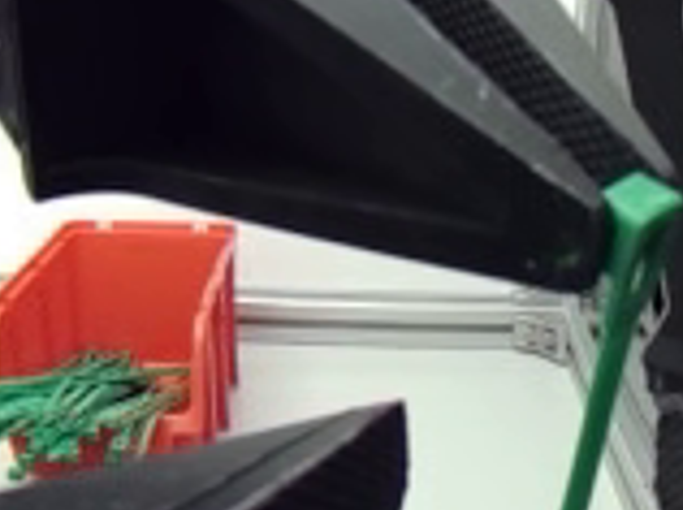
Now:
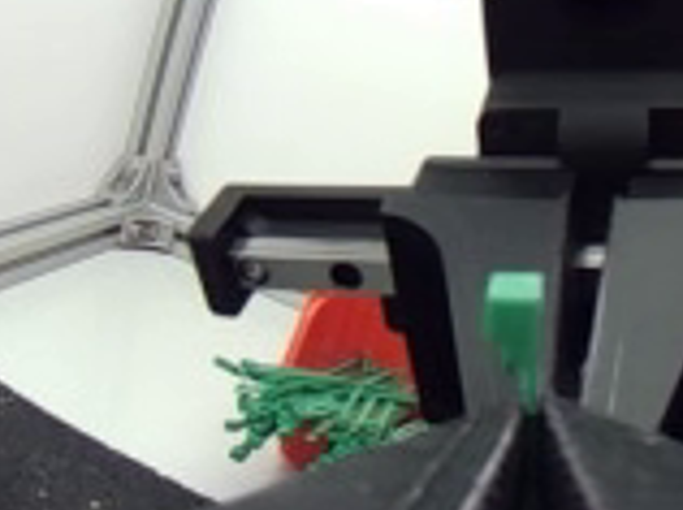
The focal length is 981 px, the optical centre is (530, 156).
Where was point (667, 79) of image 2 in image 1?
moved
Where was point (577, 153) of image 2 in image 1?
moved
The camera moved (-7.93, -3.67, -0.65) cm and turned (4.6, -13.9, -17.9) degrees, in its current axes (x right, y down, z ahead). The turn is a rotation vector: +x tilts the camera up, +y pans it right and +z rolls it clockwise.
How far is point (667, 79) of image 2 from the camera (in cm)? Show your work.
In image 1: it moved, so can't triangulate
Depth ≈ 17.9 cm
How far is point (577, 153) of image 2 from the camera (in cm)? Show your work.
In image 1: it moved, so can't triangulate
Depth ≈ 17.2 cm
